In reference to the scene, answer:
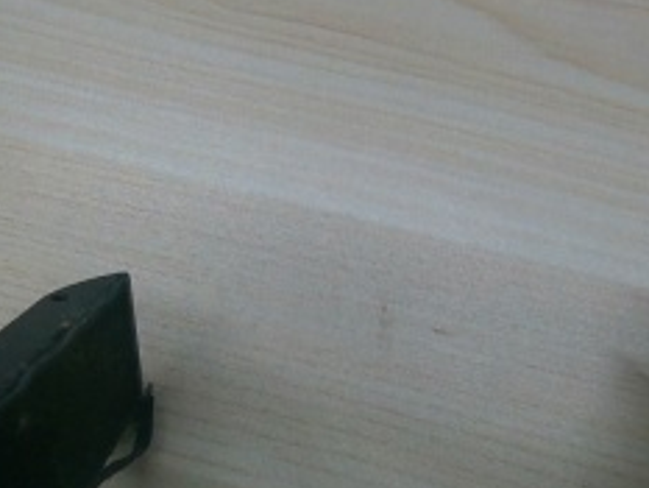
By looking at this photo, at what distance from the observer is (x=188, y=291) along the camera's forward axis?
114 millimetres

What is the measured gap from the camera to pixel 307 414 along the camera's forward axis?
10.3cm

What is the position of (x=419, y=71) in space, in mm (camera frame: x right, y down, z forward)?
(22, -39, 137)

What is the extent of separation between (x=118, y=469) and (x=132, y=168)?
6.0cm

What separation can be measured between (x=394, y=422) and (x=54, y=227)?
76 millimetres

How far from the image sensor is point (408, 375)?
10.6 centimetres

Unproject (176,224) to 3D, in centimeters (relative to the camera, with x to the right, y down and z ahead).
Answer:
(-2.9, -0.4, 12.1)

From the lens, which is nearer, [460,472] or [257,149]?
[460,472]

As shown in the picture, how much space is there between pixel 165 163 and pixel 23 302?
0.04 m

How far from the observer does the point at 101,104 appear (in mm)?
136

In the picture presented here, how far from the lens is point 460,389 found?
0.341 feet

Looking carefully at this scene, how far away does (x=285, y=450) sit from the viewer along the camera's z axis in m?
0.10

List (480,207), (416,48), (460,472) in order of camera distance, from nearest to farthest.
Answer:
(460,472), (480,207), (416,48)

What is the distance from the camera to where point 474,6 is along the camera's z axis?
146 millimetres

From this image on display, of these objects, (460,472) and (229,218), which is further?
(229,218)

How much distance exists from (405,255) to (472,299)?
1.5 cm

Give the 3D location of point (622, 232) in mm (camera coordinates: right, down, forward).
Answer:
(58, -2, 116)

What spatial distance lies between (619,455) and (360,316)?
0.164 ft

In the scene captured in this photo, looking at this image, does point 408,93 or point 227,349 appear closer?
point 227,349

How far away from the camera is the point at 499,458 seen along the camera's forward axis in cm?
9.9

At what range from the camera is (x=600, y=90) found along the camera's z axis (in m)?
0.13

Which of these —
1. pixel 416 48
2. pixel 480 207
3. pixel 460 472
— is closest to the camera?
pixel 460 472
